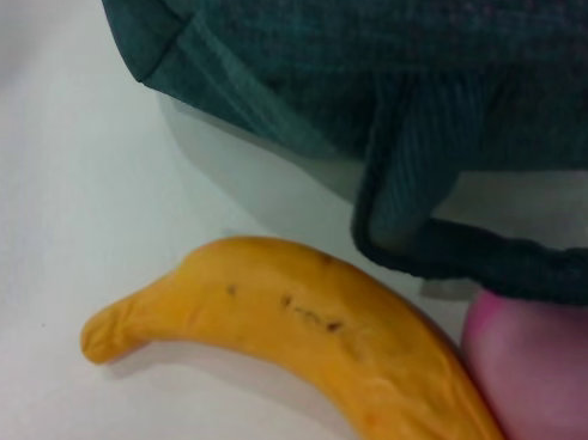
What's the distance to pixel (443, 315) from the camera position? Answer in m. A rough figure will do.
Roughly 0.23 metres from the viewpoint.
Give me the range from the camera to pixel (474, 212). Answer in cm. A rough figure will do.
About 25 centimetres.
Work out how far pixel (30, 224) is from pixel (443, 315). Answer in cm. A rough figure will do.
I get 14 centimetres.
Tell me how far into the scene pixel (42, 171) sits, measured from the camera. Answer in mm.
Estimated at 260 millimetres.
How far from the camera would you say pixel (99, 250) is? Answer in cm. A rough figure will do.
Roughly 25 centimetres from the viewpoint.
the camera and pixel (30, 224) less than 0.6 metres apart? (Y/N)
Y
